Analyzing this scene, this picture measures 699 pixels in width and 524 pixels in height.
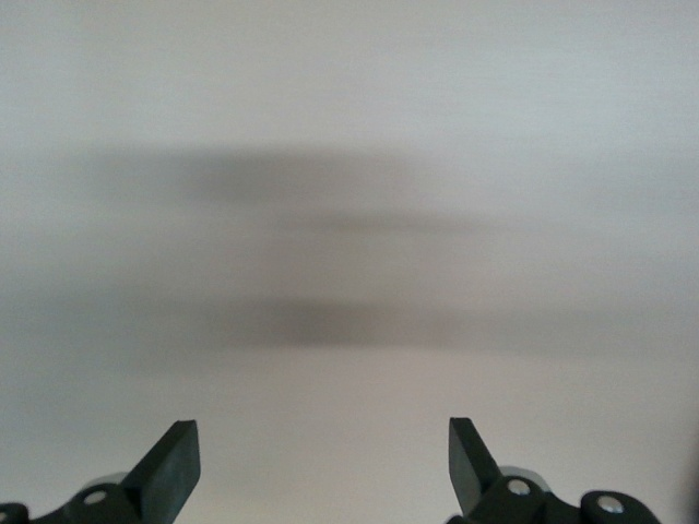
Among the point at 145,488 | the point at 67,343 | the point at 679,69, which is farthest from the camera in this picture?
the point at 67,343

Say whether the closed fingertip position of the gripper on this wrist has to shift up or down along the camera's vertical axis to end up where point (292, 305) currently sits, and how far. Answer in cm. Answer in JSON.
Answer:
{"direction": "up", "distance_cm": 3.8}

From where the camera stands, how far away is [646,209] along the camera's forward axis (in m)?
0.238

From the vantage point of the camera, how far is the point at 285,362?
0.282 m

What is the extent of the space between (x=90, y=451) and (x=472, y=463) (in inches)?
12.44

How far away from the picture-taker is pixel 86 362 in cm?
29.3

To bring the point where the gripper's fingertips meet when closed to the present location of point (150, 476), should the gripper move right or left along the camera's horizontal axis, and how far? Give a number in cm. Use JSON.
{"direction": "left", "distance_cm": 4.5}

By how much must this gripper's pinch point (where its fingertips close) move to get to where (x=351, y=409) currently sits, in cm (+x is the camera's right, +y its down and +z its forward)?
(0.9, 3.6, 12.6)

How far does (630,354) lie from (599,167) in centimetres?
12.1

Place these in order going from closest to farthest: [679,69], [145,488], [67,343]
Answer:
[145,488] < [679,69] < [67,343]

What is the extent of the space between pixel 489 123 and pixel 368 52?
7.5 cm

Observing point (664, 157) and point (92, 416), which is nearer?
point (664, 157)

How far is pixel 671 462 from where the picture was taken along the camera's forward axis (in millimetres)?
286

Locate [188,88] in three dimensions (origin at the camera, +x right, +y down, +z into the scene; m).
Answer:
(-0.091, -0.099, 0.234)

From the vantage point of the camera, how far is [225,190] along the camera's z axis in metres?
0.250

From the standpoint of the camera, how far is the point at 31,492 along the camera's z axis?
0.332 m

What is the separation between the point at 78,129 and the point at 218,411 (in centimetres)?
20.1

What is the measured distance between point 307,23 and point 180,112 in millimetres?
86

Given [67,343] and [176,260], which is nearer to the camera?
[176,260]

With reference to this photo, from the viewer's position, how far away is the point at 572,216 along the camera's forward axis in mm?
242

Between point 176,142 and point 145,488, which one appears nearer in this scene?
point 145,488

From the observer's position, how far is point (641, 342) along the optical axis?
0.262 m

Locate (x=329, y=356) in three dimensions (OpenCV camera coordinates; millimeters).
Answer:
(-16, 59, 279)

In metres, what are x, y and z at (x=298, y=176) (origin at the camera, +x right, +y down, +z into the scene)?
(-0.031, -0.052, 0.245)

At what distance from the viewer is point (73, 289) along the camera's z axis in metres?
0.276

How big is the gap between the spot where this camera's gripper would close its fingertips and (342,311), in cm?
11.0

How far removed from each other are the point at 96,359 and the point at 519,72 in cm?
32.1
